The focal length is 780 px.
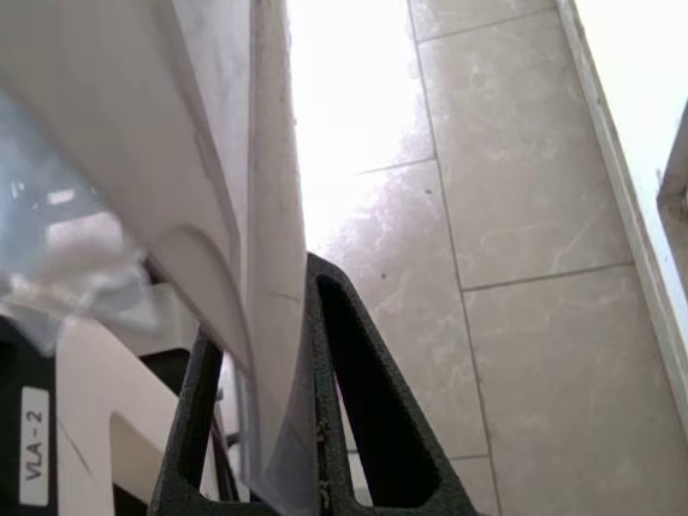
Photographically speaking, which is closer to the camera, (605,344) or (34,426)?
(34,426)

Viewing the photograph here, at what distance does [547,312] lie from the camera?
1.383m

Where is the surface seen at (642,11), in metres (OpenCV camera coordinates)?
(0.397, -0.335, 1.160)

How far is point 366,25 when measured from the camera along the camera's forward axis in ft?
5.759

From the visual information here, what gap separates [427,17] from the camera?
1.721 m

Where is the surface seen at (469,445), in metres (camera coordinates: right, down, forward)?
(0.195, 0.303, 1.304)

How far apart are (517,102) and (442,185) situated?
21.8cm

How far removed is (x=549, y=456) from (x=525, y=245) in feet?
1.214

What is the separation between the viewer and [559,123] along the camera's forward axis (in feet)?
5.047

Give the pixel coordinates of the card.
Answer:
(83,67)

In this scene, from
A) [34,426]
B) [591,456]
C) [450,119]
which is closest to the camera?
[34,426]

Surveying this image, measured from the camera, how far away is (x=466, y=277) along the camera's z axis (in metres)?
1.440

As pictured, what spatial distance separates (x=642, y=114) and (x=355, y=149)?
55.4 centimetres

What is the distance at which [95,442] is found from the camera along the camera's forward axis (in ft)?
0.918

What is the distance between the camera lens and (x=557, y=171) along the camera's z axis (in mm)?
1496

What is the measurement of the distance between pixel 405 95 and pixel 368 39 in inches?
7.22

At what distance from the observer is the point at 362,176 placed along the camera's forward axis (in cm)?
158.2

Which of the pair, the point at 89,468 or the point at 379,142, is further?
the point at 379,142
